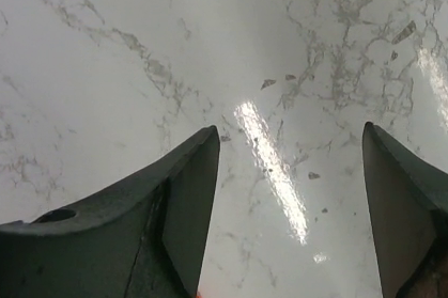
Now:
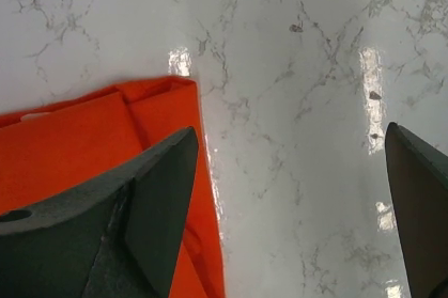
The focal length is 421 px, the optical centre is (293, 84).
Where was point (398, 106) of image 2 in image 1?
[338, 178]
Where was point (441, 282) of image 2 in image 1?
on the gripper
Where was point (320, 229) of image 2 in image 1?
out of view
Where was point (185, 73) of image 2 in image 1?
hidden
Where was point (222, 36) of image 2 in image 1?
hidden
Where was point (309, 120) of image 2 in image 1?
[261, 211]
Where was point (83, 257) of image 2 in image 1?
on the gripper
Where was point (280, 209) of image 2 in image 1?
[261, 293]
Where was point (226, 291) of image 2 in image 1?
out of view
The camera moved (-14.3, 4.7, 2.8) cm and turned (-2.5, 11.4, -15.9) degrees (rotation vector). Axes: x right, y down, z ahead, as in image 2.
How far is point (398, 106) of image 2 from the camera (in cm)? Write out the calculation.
In image 1: (338, 178)
Lens distortion: small
Corrected for the turn = (338, 178) rotated by (2.5, -11.4, 15.9) degrees = (230, 157)
Parallax in x = 230 − 398 = -168 px
Pixels from centre = 230 − 293 = -63 px
Depth = (focal length × move right − pixels from centre × move ahead) / parallax = (421 × (-14.3) − (-63) × 2.8) / (-168) = (-6020.3 − (-176.4)) / (-168) = -5843.9 / (-168) = 34.8 cm
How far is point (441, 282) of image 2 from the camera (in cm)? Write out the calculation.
In image 1: it moves with the camera, so can't triangulate
Depth by eye ≈ 9.5 cm
